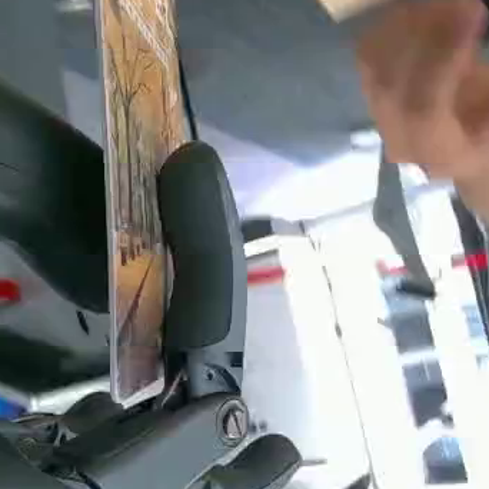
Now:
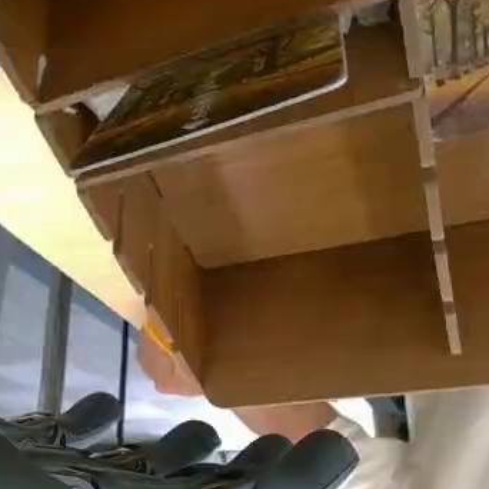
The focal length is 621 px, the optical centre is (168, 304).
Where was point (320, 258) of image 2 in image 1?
out of view
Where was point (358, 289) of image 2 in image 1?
out of view
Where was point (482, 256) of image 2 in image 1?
out of view
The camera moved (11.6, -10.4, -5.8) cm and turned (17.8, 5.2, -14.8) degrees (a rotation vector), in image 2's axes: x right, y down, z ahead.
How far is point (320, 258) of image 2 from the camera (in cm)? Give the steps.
Same point in image 1: out of view, so can't triangulate
Estimated depth ~ 25.2 cm
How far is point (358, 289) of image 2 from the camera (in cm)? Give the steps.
Same point in image 1: out of view, so can't triangulate
Estimated depth ~ 24.1 cm
